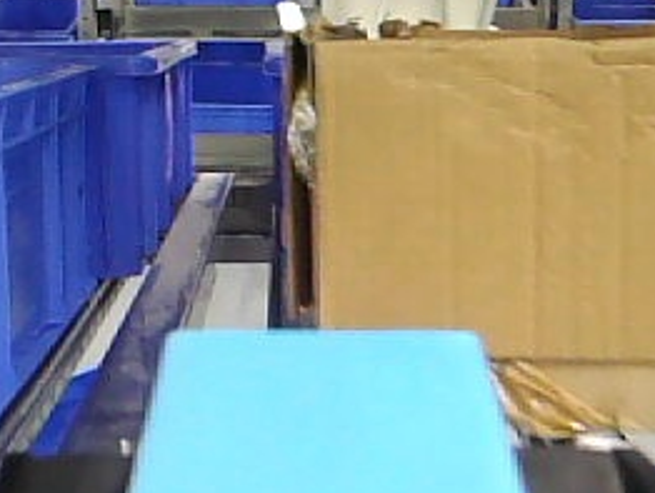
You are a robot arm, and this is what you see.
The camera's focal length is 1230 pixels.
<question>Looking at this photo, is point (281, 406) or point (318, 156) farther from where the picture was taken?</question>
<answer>Point (318, 156) is the farther one.</answer>
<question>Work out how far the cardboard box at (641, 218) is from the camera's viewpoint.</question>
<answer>Maybe 544 mm.</answer>
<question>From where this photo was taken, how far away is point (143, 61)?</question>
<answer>The camera is 878 mm from point (143, 61).</answer>
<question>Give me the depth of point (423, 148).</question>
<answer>The depth is 560 mm.</answer>
